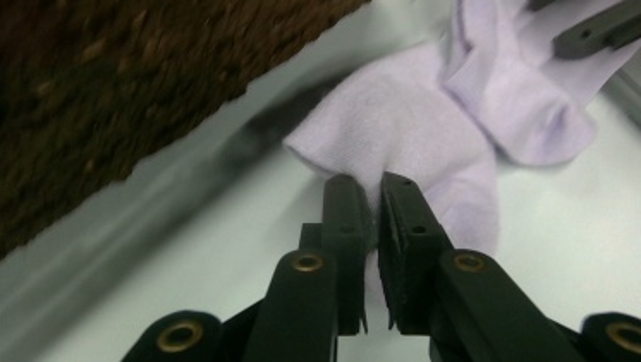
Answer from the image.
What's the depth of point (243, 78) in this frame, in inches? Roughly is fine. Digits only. 6
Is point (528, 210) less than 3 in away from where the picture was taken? No
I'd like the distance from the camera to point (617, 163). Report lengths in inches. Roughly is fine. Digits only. 7
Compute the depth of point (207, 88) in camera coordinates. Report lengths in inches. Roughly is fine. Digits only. 5
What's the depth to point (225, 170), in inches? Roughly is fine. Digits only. 6
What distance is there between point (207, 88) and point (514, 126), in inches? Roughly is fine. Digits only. 5
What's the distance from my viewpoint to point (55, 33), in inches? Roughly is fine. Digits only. 3
